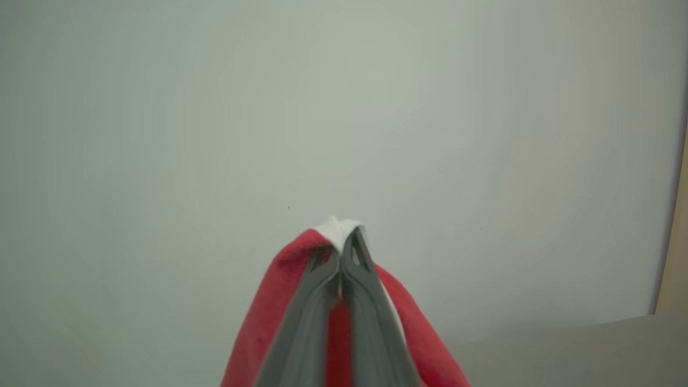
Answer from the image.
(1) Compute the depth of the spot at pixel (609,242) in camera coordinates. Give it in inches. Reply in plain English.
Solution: About 31.9 inches.
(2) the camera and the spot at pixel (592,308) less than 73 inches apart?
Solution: yep
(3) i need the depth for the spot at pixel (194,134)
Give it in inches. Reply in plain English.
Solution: Its depth is about 23.6 inches.
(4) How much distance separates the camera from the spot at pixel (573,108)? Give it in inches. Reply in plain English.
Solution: 28.4 inches, roughly.
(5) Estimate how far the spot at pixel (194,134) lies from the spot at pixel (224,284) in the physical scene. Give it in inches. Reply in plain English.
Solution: My estimate is 14.4 inches.
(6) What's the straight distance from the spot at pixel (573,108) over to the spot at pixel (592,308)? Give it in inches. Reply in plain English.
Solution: Best guess: 26.0 inches.
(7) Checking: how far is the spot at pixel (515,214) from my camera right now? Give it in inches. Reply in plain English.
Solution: The spot at pixel (515,214) sits about 29.2 inches away.
